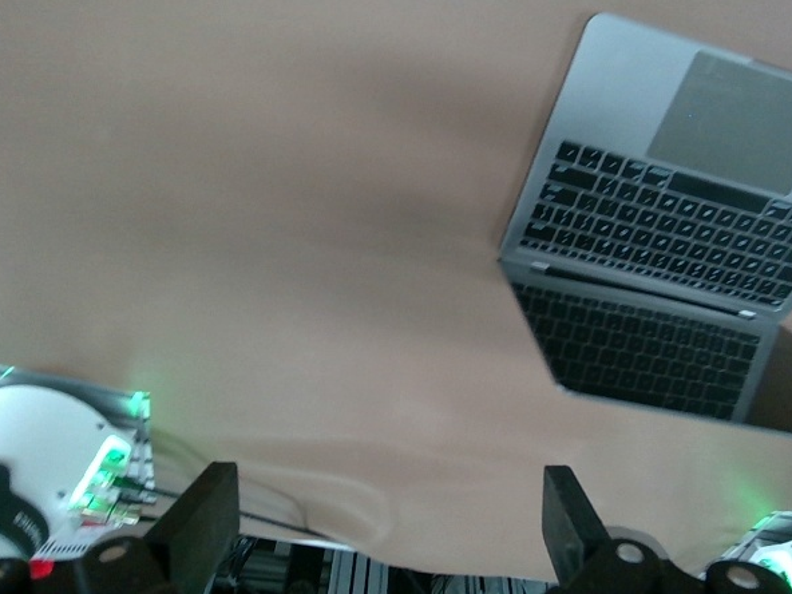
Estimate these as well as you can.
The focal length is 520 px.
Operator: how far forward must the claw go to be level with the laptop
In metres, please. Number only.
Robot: 0.294
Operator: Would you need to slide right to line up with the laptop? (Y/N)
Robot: Y
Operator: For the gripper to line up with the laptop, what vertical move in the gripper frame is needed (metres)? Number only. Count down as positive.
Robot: -0.094
